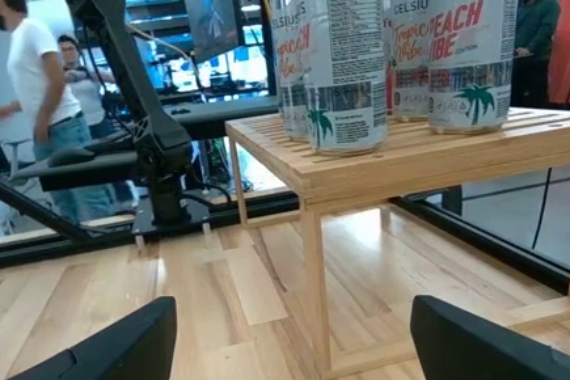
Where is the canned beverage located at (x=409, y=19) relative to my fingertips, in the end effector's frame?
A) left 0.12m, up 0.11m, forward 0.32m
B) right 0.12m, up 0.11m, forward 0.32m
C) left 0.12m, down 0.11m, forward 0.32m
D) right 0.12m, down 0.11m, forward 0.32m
B
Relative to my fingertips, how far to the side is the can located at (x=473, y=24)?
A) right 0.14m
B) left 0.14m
A
